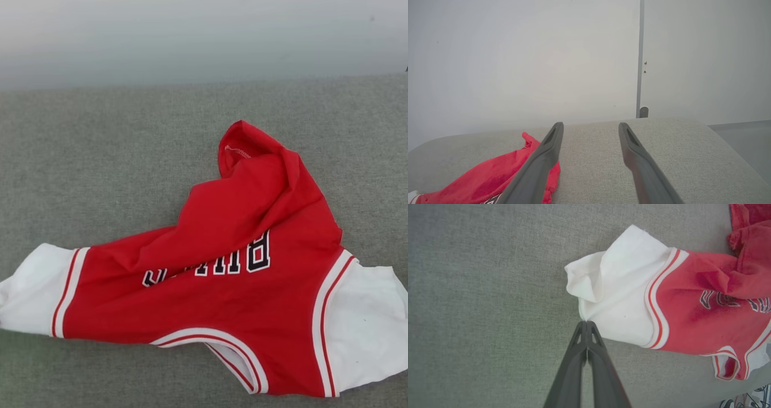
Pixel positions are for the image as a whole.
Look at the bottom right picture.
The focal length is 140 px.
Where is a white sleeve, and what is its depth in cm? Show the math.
Location: (612, 297)
Opposite edges: (564, 269), (646, 287)
Size in pixels = √((646 − 564)² + (287 − 269)²) = 84 px
Actual size ≈ 8.0 cm
Depth = focal length × actual size ÷ size in pixels = 140 × 8.0 ÷ 84 = 13.3 cm
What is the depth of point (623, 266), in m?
0.131
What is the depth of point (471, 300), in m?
0.109
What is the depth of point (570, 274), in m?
0.120
